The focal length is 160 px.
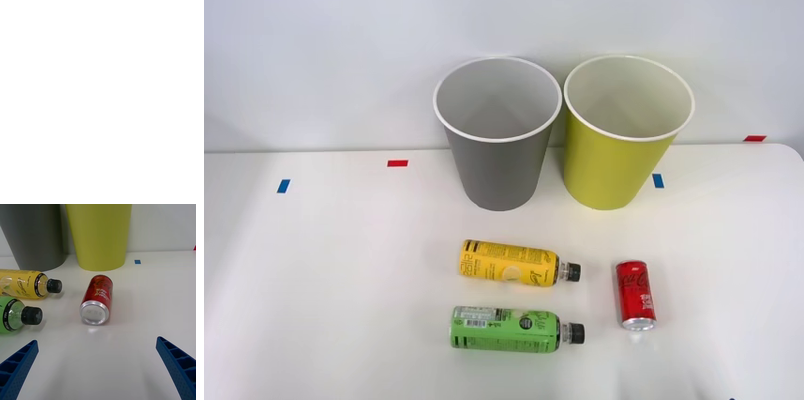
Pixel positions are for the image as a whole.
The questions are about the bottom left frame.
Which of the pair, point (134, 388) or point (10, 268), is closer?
point (134, 388)

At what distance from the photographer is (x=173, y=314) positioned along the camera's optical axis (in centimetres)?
30.6

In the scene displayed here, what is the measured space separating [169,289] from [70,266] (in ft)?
1.03

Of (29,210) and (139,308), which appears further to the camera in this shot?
(29,210)

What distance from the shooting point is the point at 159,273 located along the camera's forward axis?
453 mm

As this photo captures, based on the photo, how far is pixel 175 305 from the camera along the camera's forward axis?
1.080 feet

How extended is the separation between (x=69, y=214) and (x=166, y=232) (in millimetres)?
358

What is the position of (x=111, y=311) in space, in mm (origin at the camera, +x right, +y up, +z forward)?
(28, -18, 324)

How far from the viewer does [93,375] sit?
0.705 ft

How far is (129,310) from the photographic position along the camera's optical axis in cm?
32.2

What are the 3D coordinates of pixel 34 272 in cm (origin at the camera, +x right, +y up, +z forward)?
(-14.2, 6.7, 35.2)

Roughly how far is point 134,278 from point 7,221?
1.211 feet

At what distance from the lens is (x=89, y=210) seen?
1.247ft

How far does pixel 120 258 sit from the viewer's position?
49.1 centimetres

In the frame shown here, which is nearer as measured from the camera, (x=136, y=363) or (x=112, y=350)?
(x=136, y=363)

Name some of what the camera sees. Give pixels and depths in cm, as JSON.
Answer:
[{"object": "worktop", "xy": [123, 370], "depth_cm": 21.9}]

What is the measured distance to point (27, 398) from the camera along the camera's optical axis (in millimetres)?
195

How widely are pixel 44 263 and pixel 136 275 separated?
0.945 ft
